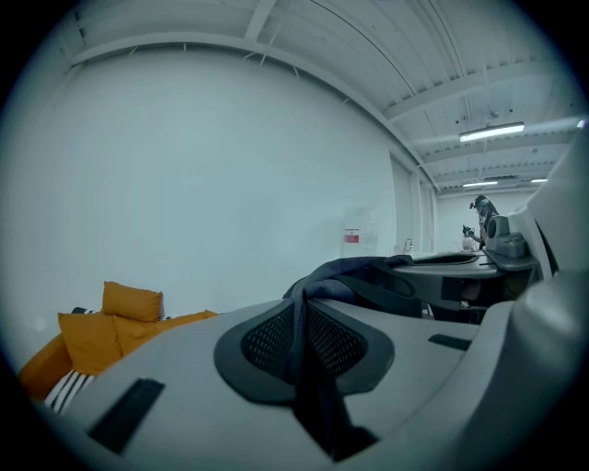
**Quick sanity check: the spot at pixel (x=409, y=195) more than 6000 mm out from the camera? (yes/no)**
no

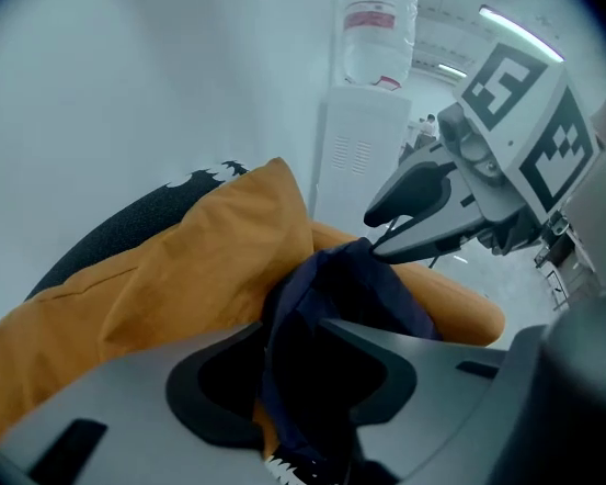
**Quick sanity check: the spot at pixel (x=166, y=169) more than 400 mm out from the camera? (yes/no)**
no

